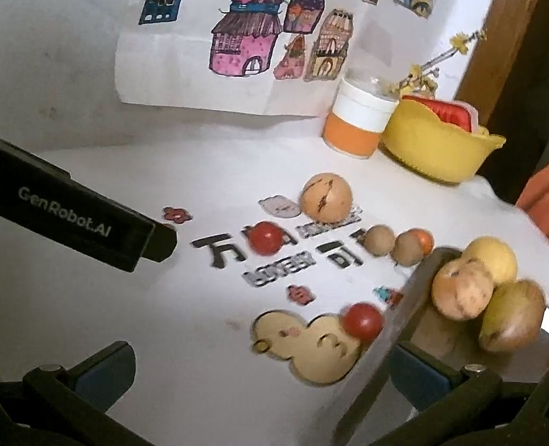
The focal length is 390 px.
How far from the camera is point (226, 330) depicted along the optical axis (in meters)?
0.206

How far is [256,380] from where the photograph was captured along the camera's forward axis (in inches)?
7.24

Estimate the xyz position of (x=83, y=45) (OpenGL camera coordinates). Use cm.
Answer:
(-15.2, 14.6, -27.0)

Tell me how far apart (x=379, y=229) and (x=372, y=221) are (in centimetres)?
5.5

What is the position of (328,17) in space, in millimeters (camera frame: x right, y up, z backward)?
(64, 242, -416)

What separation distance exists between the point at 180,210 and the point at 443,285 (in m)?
0.202

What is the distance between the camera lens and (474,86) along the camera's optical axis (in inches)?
24.03

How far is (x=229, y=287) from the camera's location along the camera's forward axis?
0.236 m

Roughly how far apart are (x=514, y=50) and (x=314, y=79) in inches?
15.46

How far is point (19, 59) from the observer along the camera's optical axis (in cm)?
23.9

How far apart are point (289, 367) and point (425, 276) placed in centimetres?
15.4

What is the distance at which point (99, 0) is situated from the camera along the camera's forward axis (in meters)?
0.255

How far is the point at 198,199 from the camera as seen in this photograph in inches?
12.12

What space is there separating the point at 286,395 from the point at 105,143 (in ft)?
0.893

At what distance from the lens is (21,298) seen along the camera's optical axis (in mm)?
175

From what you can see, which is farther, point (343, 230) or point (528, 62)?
point (528, 62)

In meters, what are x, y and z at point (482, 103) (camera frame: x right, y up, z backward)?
(0.367, 0.216, -0.610)

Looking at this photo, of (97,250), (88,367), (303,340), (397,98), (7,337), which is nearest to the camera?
(88,367)

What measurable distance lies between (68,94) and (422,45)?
56.2 centimetres

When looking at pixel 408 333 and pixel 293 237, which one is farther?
pixel 293 237

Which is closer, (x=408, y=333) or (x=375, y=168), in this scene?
(x=408, y=333)

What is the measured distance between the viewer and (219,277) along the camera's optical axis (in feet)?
0.789

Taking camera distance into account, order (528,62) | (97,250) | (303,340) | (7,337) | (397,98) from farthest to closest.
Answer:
(528,62)
(397,98)
(303,340)
(7,337)
(97,250)
